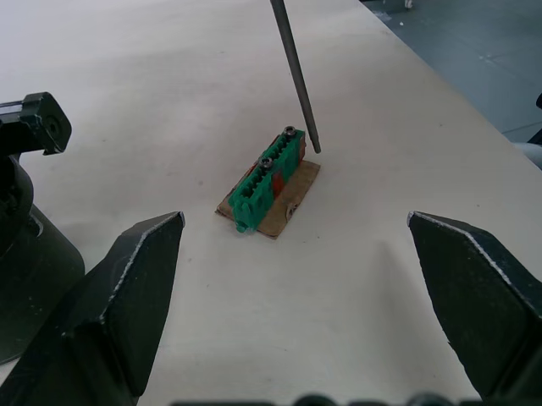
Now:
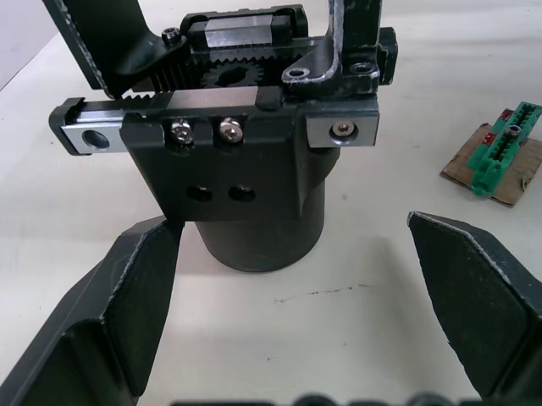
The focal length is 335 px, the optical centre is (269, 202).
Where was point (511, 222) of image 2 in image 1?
[271, 256]
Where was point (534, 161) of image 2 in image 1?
[304, 185]
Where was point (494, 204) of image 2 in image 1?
[262, 237]
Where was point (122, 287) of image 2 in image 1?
on the gripper
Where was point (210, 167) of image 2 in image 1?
out of view
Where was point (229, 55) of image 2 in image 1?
out of view
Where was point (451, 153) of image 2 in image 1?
[231, 186]
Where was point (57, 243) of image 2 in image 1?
out of view
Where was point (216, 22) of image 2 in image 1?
out of view
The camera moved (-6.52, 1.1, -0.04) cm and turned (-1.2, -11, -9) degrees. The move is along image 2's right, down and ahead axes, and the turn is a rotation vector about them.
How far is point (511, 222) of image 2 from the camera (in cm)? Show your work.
Match in image 1: (271, 256)
Lens distortion: small
Corrected for the turn = (271, 256) rotated by (1.2, 11, 9) degrees = (328, 254)
Parallax in x = 328 - 511 = -183 px
Pixels from centre = 328 - 269 = 59 px
Depth = (focal length × move right - pixels from centre × move ahead) / parallax = (335 × (-6.52) - 59 × (-0.04)) / (-183) = (-2184.2 - (-2.36)) / (-183) = -2181.84 / (-183) = 11.9 cm
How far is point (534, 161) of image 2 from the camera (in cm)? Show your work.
Match in image 1: (304, 185)
Lens distortion: too large to triangulate
Depth by eye ≈ 13.0 cm
